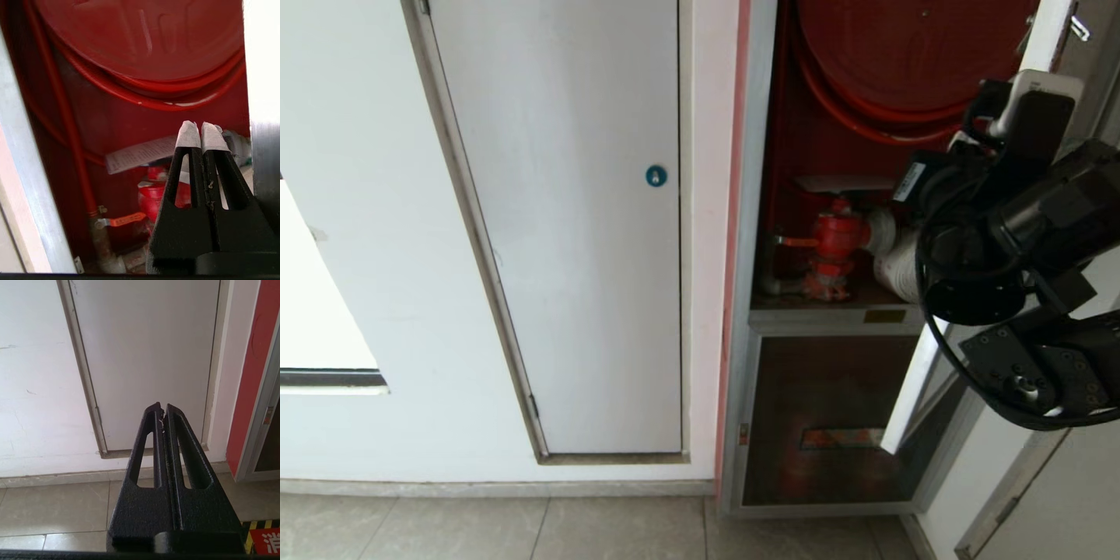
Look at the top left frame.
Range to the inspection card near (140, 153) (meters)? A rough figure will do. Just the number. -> 0.55
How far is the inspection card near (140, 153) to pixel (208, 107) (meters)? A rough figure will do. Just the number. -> 0.23
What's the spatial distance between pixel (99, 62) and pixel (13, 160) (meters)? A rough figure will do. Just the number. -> 0.20
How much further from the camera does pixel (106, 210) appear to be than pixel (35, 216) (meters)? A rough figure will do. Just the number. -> 0.19
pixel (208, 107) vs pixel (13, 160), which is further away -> pixel (208, 107)
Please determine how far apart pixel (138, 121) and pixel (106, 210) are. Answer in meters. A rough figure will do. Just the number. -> 0.23
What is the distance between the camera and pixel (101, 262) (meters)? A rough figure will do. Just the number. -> 0.58
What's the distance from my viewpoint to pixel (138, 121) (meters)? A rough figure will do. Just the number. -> 0.61
